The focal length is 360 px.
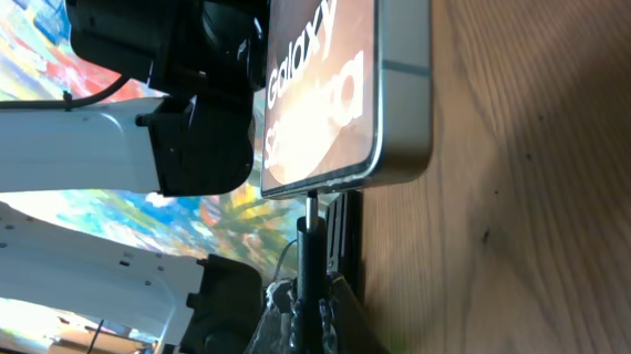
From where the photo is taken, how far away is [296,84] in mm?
86

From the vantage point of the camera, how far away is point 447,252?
0.305m

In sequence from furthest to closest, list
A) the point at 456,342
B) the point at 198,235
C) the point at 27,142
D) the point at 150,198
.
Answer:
1. the point at 198,235
2. the point at 150,198
3. the point at 456,342
4. the point at 27,142

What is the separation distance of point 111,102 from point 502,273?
28.8 cm

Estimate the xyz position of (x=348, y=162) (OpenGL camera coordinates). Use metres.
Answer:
(0.005, 0.002, -0.055)

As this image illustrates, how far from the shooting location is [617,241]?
19.7 centimetres

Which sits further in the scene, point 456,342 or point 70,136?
point 456,342

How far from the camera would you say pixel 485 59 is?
358mm

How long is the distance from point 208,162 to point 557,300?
0.223 metres

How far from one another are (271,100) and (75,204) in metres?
1.550

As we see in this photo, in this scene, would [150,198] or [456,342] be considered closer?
[456,342]

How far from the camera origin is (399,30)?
0.048 m

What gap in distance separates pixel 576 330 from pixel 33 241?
14.41 inches

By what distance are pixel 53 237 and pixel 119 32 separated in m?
0.187

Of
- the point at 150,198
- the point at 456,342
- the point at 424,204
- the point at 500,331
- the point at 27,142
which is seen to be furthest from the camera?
the point at 150,198

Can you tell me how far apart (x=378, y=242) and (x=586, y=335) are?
0.750ft

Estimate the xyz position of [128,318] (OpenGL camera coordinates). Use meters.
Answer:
(-0.151, -0.114, -0.284)

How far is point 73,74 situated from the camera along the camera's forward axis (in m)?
0.860

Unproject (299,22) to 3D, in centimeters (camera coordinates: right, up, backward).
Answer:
(-0.4, 3.7, -8.6)

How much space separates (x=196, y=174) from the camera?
0.747 feet

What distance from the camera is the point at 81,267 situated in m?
0.273

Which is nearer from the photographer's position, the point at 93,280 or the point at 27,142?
the point at 27,142

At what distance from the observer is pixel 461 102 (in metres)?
0.368
